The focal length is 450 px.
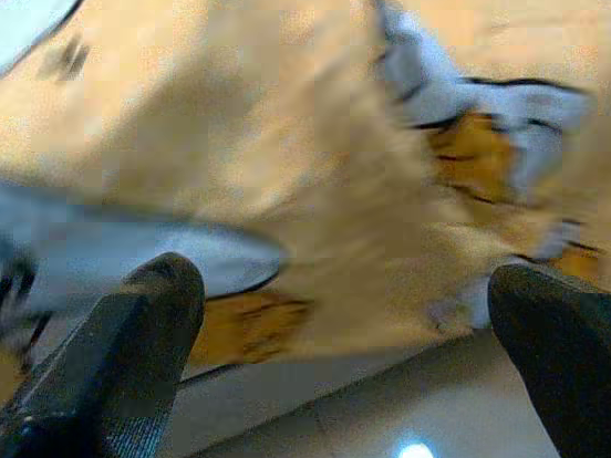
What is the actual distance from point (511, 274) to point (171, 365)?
7.1 cm

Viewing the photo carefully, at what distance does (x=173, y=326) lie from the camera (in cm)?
8.5

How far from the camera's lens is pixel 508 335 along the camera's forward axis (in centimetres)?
9.2

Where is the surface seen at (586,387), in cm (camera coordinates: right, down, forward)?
(4.5, 2.5, 7.0)

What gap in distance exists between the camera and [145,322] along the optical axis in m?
0.07

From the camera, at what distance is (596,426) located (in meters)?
0.07

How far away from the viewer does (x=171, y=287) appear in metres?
0.09

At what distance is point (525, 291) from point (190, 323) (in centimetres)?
6.9

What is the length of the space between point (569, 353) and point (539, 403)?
0.01 metres

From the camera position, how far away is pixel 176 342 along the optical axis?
0.283 ft

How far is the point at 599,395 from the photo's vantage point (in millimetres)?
67

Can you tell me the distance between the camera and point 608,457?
2.58 inches

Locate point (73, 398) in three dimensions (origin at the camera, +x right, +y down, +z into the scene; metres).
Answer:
(-0.030, 0.022, 0.058)

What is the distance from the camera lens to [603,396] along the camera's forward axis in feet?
0.22

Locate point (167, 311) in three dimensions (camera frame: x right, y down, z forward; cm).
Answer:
(-2.5, 1.5, 8.3)
